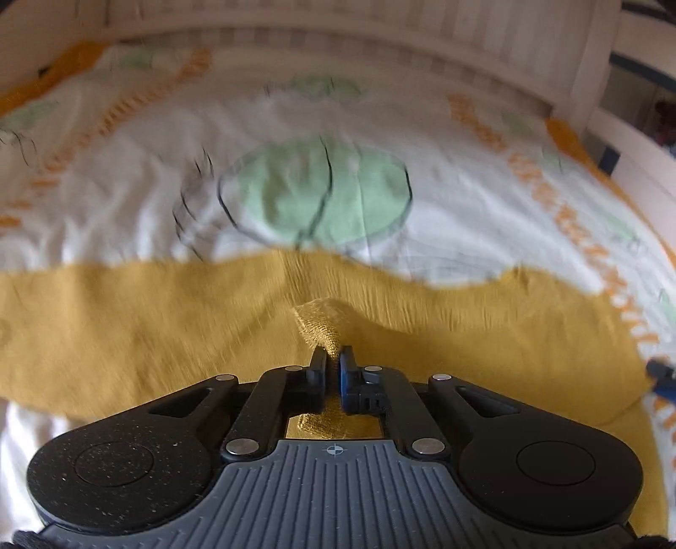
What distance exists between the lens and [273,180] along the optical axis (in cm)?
36.4

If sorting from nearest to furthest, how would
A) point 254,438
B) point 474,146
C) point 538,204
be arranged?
point 254,438
point 538,204
point 474,146

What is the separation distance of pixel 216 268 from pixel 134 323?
0.082 meters

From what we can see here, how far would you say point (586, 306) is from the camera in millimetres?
263

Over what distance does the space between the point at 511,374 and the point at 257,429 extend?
0.669 ft

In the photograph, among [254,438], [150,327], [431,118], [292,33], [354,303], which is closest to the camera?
[254,438]

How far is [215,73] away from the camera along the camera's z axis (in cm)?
75.2

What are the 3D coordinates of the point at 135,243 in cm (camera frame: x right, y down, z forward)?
(-18.5, -3.6, 24.9)

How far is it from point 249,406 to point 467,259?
0.934 ft

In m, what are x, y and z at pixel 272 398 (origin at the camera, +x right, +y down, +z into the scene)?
(-0.017, 0.032, 0.081)

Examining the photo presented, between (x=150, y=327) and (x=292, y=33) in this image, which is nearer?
(x=150, y=327)

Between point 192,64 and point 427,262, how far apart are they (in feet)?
3.214

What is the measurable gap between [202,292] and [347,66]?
948mm

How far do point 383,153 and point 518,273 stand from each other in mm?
275

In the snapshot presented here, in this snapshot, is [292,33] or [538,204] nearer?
[538,204]

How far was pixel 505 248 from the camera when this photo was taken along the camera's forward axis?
0.328 m

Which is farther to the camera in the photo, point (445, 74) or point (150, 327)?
point (445, 74)

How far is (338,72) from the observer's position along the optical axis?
82.7 cm

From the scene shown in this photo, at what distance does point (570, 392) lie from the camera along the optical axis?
192 millimetres

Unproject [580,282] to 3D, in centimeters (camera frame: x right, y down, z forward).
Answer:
(31.7, 0.0, 31.6)

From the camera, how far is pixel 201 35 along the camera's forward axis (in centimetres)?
77.9

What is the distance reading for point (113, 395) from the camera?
15.1 centimetres

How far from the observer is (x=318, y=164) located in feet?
1.361
